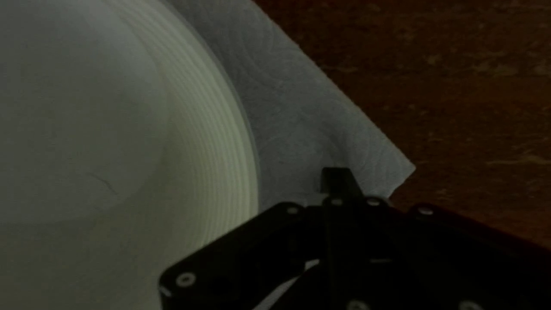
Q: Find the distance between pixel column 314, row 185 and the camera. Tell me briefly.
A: Its depth is about 17.0 centimeters.
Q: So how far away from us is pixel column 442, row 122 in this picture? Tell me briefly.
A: Pixel column 442, row 122 sits about 17.4 centimeters away.
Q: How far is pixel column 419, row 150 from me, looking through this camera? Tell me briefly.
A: Roughly 17.5 centimeters from the viewpoint.
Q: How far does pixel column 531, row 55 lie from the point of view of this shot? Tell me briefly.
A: I'd estimate 17.2 centimeters.
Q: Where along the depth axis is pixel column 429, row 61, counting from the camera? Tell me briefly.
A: Somewhere near 16.8 centimeters.
